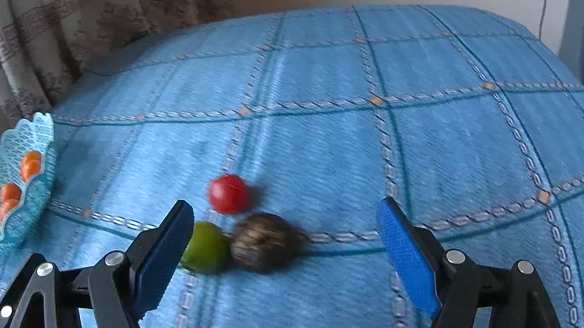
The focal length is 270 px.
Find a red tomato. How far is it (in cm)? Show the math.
Pixel: (229, 195)
Opposite edges: (226, 175), (231, 214)
Size in pixels = √((231 − 226)² + (214 − 175)²) = 39 px
Actual size ≈ 2.7 cm
Distance from the camera = focal length × actual size / size in pixels = 270 × 2.7 / 39 = 18.7 cm
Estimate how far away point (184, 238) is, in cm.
10.1
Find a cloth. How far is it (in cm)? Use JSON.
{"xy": [442, 109], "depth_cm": 21.8}
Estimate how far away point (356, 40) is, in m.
0.338
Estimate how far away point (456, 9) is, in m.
0.386
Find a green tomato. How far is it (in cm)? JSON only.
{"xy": [207, 253], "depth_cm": 14.0}
